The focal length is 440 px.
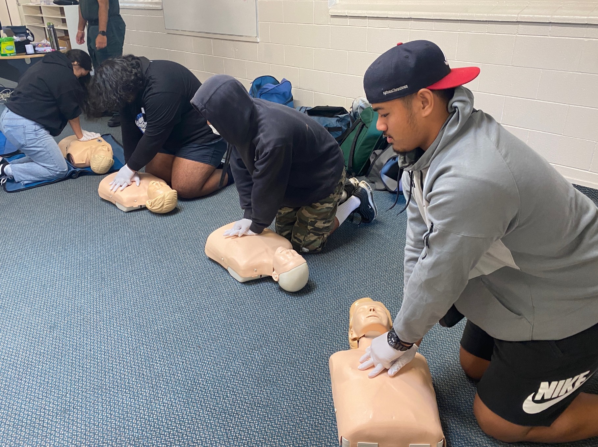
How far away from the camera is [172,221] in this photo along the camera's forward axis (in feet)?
8.41

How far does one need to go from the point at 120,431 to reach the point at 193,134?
184 cm

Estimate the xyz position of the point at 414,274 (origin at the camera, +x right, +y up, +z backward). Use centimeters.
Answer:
(28, -12, -107)

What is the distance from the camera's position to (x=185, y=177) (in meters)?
2.72

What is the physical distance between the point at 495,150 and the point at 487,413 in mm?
776

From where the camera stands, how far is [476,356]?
146 cm

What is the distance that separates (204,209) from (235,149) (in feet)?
2.22

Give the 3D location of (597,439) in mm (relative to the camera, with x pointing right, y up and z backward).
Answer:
(867, -626, -1293)

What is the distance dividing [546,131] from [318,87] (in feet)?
5.46

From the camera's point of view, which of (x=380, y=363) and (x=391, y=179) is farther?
(x=391, y=179)

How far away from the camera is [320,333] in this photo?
1720mm

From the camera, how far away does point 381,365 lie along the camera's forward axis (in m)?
1.23

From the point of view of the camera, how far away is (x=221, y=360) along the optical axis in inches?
63.1

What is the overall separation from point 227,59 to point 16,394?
3.29 meters

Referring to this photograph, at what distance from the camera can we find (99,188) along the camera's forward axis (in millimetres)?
2754

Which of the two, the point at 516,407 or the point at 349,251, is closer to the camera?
the point at 516,407

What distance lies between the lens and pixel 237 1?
3.70 metres

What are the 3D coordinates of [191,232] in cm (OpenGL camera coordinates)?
(-59, -5, -244)

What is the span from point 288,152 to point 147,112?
3.50ft

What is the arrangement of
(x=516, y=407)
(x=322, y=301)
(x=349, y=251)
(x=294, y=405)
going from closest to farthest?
(x=516, y=407) → (x=294, y=405) → (x=322, y=301) → (x=349, y=251)

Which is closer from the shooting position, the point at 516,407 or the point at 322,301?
the point at 516,407

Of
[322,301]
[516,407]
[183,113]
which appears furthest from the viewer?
[183,113]

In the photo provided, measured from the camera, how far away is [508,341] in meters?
1.16
